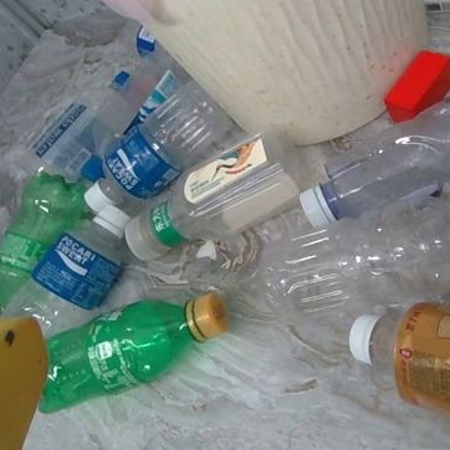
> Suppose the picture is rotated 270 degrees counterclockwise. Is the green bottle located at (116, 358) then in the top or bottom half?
Top
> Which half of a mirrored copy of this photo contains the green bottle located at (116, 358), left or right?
Right
